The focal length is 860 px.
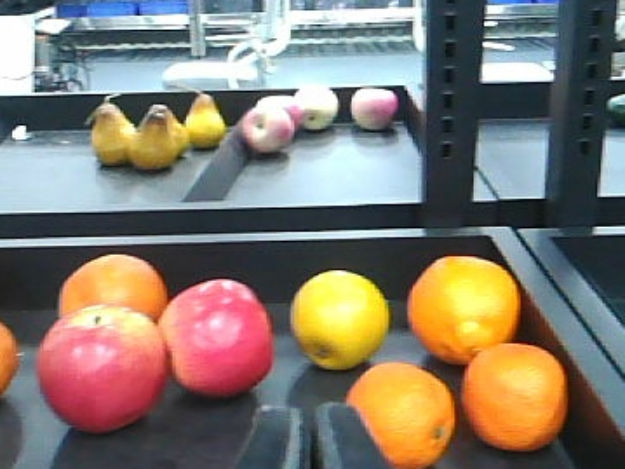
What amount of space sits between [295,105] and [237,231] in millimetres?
653

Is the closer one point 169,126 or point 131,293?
point 131,293

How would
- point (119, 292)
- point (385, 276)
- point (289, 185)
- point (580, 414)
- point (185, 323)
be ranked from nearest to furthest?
1. point (580, 414)
2. point (185, 323)
3. point (119, 292)
4. point (385, 276)
5. point (289, 185)

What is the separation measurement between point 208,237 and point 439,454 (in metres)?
0.374

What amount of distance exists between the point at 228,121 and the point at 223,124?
13.1cm

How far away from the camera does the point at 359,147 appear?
151.9cm

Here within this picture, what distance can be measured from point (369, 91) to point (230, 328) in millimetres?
1020

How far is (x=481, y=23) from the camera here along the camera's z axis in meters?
0.833

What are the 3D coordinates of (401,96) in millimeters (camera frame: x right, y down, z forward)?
(173, -262, 1665)

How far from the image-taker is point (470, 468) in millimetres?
607

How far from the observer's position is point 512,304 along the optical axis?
0.730 metres

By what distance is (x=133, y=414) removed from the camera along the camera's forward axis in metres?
0.646

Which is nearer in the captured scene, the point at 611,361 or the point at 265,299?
the point at 611,361

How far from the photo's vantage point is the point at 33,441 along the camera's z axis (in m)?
0.650

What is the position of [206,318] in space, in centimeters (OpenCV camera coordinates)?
(-8.1, 6.5, 66.7)

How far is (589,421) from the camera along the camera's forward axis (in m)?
0.577

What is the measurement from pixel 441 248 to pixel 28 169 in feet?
2.712

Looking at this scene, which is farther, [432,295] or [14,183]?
[14,183]

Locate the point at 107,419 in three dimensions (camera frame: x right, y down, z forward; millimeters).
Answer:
(-150, 136, 634)

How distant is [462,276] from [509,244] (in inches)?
5.40

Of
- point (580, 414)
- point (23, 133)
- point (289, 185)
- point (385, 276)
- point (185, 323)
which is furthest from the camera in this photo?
point (23, 133)

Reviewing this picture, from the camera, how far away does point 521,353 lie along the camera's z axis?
0.619 meters

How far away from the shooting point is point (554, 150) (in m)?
0.897
